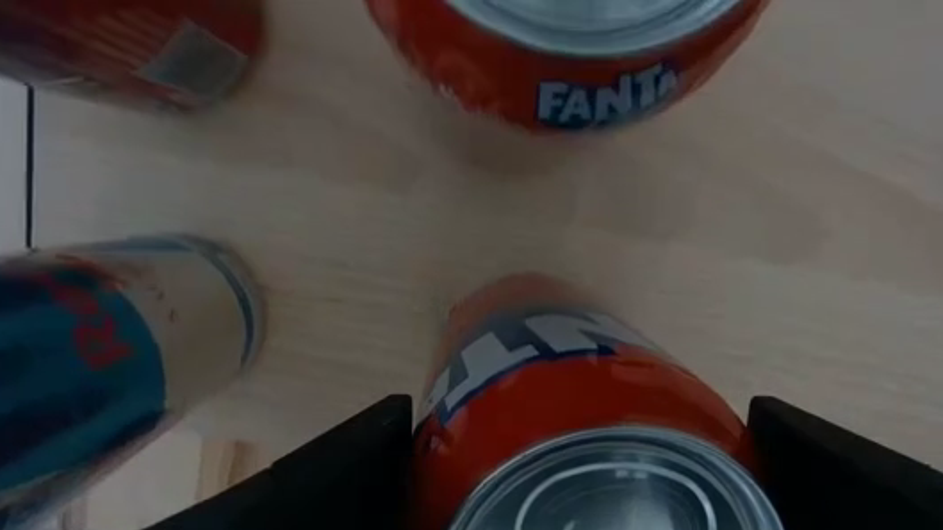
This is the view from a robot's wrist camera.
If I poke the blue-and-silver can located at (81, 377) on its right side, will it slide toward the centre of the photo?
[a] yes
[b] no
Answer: b
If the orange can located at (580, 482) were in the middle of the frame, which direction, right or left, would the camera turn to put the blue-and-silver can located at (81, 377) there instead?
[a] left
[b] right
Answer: a
